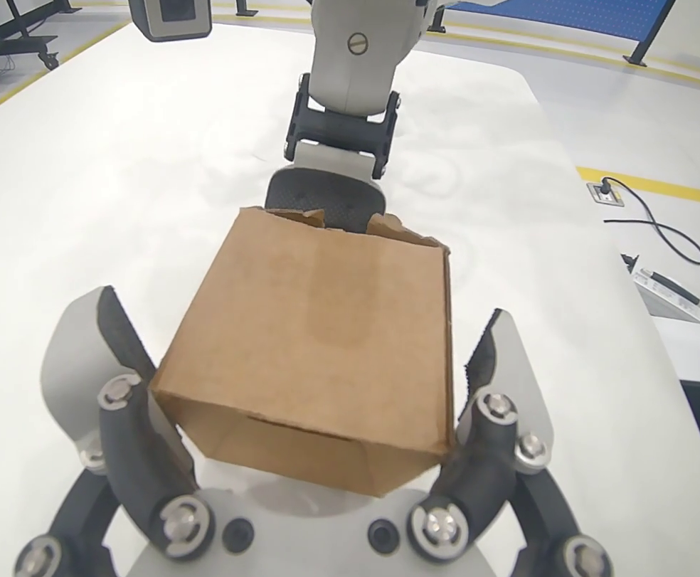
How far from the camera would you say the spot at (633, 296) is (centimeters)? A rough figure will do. 25 cm
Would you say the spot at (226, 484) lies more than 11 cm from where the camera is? yes
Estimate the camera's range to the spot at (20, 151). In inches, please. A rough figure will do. 10 in
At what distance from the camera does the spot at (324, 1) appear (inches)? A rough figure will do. 5 in
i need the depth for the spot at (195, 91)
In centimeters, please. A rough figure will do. 36 cm
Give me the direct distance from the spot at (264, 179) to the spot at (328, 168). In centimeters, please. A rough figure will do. 13 cm
